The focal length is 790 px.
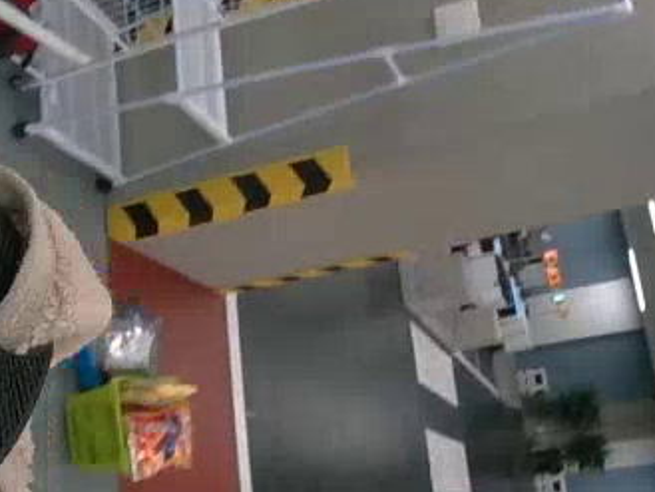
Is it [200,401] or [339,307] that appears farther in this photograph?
[339,307]

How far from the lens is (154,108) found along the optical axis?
2503 millimetres

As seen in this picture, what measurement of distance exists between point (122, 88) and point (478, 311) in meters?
6.519

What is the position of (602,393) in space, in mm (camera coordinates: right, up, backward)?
(4731, -2561, -13411)

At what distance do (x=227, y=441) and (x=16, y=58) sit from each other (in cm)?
157.4

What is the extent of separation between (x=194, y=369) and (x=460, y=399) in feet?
20.045

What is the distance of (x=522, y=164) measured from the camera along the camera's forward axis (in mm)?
2320

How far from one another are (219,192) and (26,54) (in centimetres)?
64.4

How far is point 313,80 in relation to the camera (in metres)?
2.385

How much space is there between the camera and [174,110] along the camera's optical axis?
2.475 metres

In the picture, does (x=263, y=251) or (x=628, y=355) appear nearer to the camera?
(x=263, y=251)

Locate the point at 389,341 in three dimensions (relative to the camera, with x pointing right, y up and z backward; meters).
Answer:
(0.459, -0.728, -5.877)

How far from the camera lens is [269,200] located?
92.27 inches

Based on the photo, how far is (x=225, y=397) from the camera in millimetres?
3012

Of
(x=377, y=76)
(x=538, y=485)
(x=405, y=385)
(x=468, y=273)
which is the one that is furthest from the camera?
(x=538, y=485)

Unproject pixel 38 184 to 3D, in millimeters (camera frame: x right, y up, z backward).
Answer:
(-802, 168, -2187)

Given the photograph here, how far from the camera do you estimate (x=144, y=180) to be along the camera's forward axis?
8.060ft

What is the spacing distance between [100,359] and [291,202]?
0.718 metres

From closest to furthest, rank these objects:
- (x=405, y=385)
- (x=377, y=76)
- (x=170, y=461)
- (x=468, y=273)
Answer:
(x=170, y=461), (x=377, y=76), (x=405, y=385), (x=468, y=273)

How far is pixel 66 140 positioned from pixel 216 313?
1.072m

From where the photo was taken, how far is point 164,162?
2445mm

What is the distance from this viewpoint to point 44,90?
2173mm

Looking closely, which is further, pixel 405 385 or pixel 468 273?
pixel 468 273
